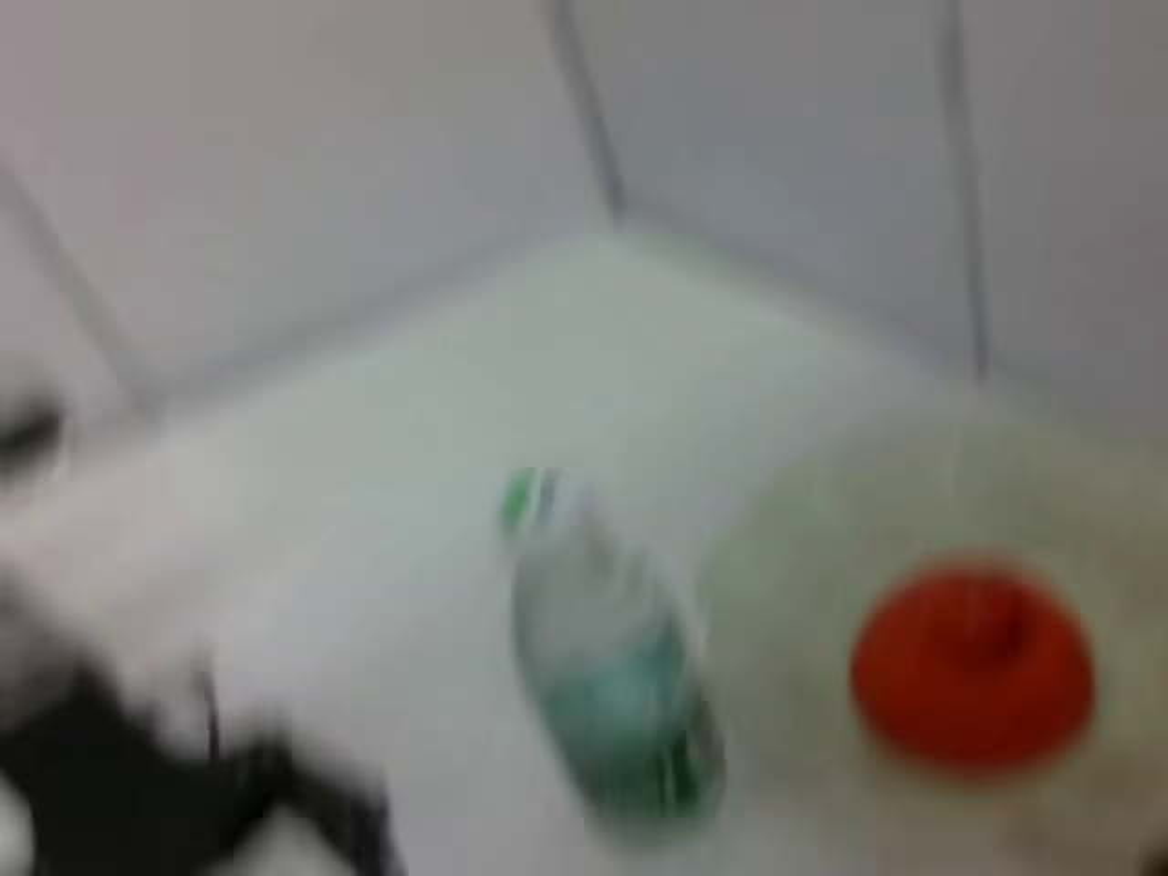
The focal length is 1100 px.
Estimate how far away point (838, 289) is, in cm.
67.6
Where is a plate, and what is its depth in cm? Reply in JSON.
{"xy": [820, 548], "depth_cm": 49.1}
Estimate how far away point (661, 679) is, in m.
0.359
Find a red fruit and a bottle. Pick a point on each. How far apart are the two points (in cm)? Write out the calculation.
Red fruit: at (971, 668), depth ~ 38.7 cm
Bottle: at (610, 696), depth ~ 35.4 cm
Offset across the image ~ 12.6 cm
Depth offset = 38.7 - 35.4 = 3.3 cm
Distance = sqrt(offset across the image**2 + depth offset**2) = sqrt(12.6**2 + 3.3**2) = 13.0 cm
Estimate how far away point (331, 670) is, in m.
0.530
